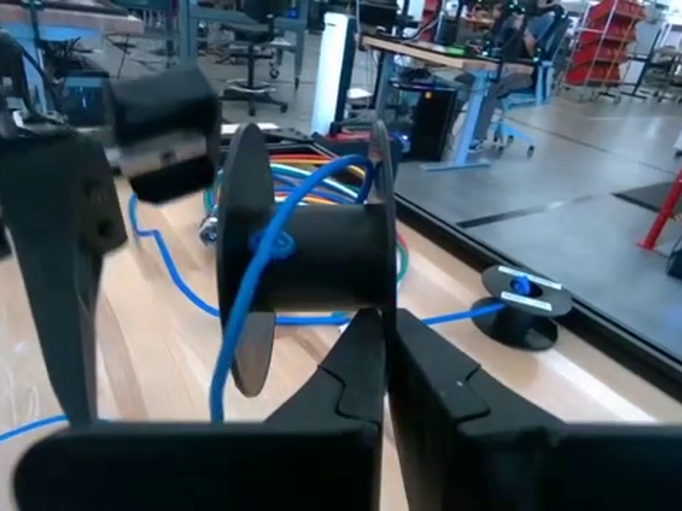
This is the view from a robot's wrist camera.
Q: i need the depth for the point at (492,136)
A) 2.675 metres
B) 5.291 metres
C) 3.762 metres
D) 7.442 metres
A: C
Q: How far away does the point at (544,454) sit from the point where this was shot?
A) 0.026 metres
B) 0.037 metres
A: B
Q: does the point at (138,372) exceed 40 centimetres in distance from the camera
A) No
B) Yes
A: A
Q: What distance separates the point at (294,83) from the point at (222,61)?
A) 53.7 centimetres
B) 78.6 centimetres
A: B
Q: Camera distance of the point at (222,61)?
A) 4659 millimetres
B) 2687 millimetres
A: A
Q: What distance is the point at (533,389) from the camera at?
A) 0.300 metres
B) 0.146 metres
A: A
